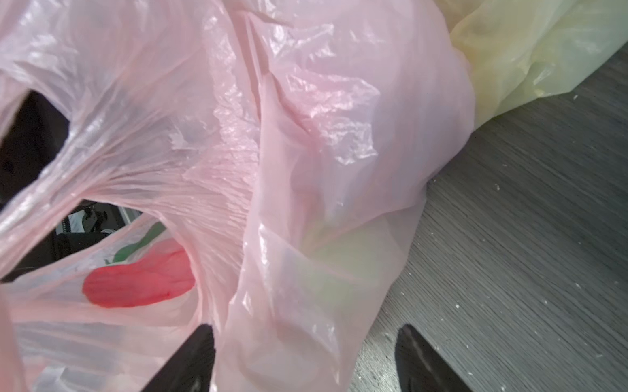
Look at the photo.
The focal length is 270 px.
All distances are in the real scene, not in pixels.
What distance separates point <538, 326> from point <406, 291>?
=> 8.0cm.
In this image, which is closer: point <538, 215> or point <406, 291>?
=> Point <538, 215>.
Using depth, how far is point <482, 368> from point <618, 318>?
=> 8.0cm.
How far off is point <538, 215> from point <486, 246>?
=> 3.6cm.
